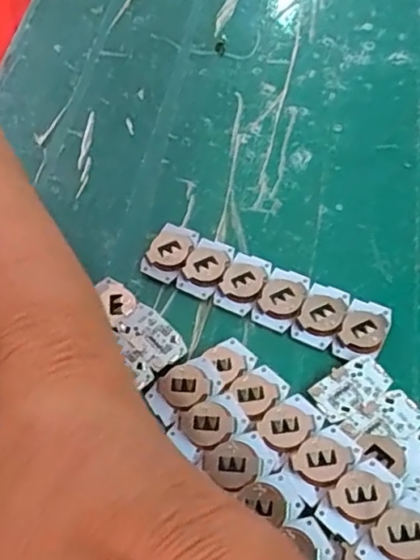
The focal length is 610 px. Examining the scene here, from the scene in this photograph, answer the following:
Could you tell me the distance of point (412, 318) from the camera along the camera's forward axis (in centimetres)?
26.7

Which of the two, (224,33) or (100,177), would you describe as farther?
(224,33)

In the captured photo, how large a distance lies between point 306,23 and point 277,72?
48 mm

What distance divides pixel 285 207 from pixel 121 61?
137 millimetres

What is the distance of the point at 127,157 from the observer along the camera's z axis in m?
0.318

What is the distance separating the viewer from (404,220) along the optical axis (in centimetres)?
29.7

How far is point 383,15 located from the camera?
38.2cm

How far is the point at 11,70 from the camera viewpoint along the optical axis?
355 millimetres

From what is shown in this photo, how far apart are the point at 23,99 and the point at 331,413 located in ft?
0.772

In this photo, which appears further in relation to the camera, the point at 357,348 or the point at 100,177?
the point at 100,177

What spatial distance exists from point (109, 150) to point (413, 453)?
8.10 inches

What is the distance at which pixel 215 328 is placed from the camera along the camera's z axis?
0.262 metres

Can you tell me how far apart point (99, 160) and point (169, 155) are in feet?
0.116

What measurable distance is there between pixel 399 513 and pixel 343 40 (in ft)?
0.886

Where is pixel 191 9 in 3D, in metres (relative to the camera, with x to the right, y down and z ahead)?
(-0.013, -0.158, 0.386)

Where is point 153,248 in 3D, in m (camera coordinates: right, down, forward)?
(-0.026, -0.013, 0.275)

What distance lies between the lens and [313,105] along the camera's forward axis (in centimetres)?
34.0

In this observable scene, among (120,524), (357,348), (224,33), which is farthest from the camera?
(224,33)

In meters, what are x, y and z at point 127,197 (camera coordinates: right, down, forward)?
(-0.041, -0.038, 0.302)

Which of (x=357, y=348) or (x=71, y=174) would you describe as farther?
(x=71, y=174)

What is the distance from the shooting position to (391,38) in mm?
370

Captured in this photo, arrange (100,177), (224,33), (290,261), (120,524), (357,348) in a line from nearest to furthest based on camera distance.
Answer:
(120,524) < (357,348) < (290,261) < (100,177) < (224,33)

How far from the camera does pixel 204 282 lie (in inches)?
10.59
